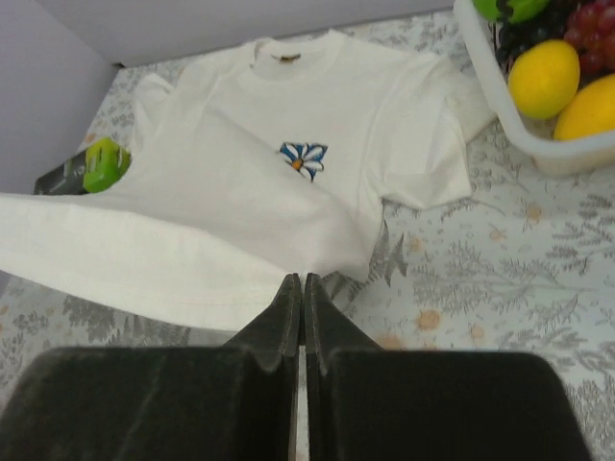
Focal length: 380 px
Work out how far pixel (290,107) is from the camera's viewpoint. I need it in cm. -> 56.7
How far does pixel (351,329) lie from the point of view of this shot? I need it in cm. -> 9.0
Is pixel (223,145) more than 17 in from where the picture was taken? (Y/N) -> Y
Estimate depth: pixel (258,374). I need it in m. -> 0.041
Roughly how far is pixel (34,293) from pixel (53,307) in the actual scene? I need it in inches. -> 2.9
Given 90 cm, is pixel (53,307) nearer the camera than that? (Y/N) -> Y
